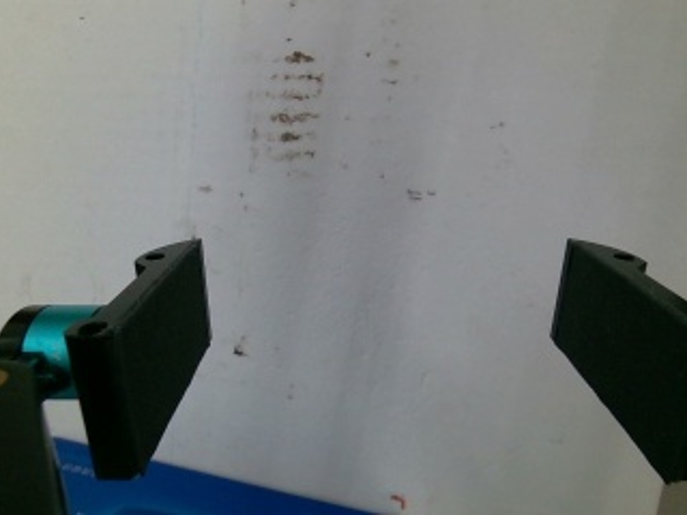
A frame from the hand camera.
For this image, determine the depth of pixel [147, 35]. That's 10.9in.
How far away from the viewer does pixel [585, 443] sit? About 10.6in from the camera.
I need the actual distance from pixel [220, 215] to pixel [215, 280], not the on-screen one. Roughly 1.6in in a straight line.
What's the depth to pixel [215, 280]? Roughly 11.4in from the viewpoint.
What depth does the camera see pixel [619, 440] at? Close to 10.5in.
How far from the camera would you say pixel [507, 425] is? It's about 10.8in away.
